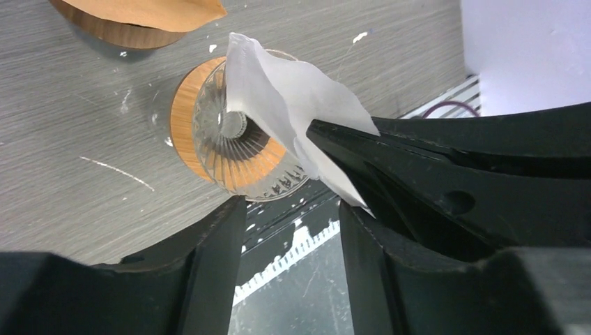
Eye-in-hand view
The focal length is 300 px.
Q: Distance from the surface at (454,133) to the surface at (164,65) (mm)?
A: Best guess: 318 millimeters.
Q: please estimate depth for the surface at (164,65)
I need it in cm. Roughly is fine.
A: 33 centimeters.
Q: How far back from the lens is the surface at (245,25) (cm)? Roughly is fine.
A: Roughly 37 centimeters.
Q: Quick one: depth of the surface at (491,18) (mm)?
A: It's 572 millimeters away.
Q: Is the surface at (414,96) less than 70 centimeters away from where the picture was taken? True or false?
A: True
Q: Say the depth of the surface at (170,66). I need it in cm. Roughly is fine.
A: Close to 33 centimeters.
